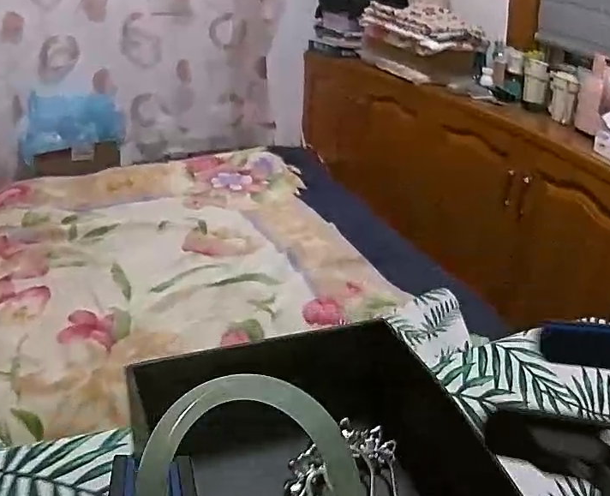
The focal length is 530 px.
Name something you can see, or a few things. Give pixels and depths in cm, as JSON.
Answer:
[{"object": "silver hair comb", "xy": [373, 450], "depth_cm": 23.9}]

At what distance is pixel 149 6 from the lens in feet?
5.755

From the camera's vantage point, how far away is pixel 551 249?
129.9 cm

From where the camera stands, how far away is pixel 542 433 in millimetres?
140

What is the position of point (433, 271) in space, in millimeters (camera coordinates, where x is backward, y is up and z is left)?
(-1038, -40, -258)

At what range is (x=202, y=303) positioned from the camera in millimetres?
827

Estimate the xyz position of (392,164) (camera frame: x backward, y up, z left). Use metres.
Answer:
(-1.832, 0.296, -0.316)

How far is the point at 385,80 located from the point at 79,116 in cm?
108.5

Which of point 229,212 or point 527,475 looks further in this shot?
point 229,212

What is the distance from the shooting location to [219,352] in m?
0.217

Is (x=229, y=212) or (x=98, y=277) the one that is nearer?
(x=98, y=277)

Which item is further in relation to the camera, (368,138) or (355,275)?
(368,138)

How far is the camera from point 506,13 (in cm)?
171.4

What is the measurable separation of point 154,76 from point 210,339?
1.433 meters

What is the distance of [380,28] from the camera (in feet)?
5.596

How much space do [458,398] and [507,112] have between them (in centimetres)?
138.6

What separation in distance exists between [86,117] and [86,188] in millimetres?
707

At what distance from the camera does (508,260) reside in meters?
1.435
